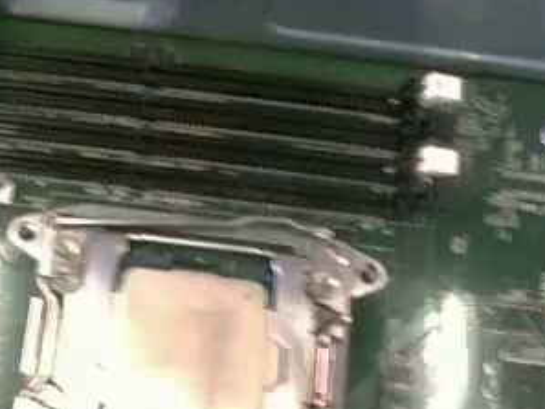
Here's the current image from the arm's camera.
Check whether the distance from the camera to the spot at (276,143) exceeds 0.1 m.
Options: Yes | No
Yes
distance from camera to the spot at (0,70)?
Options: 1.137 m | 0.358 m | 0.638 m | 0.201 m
0.201 m
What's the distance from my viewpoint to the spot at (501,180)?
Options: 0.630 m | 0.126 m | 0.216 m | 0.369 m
0.216 m
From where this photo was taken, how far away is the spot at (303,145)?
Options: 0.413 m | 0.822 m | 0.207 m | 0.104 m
0.207 m
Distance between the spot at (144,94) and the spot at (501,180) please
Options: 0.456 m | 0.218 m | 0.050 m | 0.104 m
0.104 m
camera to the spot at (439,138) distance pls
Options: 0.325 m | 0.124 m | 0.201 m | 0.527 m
0.201 m
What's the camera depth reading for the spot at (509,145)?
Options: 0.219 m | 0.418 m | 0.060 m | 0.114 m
0.219 m
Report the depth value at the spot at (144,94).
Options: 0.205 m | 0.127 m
0.205 m
